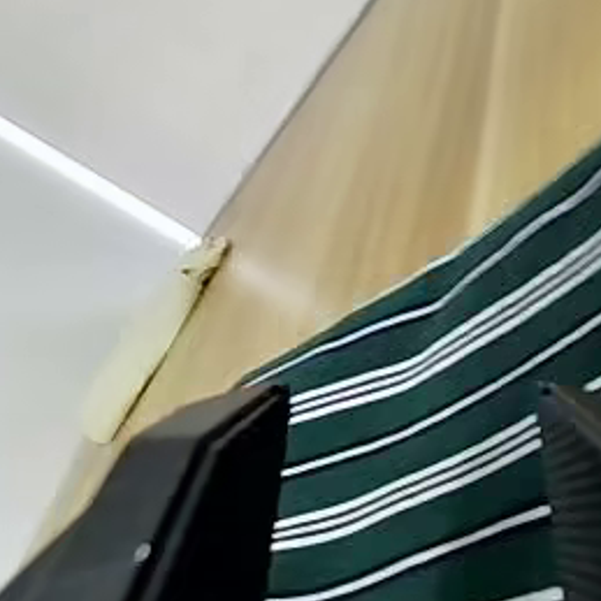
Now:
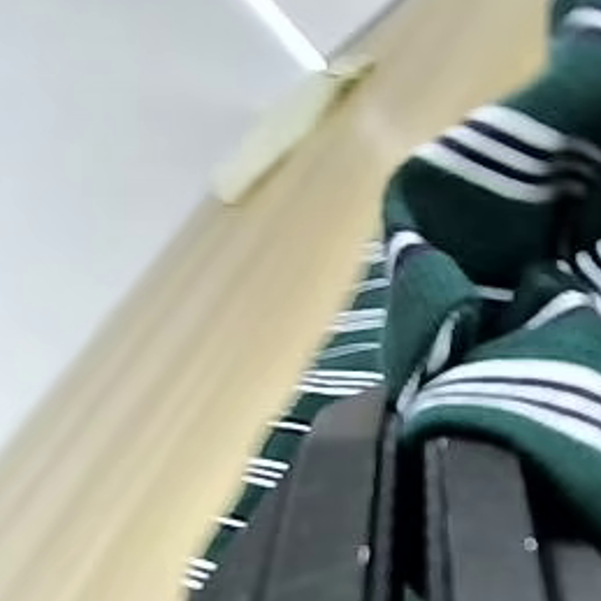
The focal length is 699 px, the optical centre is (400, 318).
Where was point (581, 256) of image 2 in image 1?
out of view
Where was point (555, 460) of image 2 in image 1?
moved
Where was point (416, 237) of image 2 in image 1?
moved
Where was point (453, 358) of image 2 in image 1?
moved
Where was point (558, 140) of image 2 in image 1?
moved
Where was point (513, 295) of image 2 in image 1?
moved
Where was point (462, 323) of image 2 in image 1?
moved
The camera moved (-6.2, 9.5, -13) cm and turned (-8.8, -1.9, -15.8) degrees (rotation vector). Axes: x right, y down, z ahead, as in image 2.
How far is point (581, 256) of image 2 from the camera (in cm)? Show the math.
In image 1: out of view, so can't triangulate
Depth ≈ 9.5 cm
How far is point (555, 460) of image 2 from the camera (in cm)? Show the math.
In image 1: it moved, so can't triangulate
Depth ≈ 6.2 cm
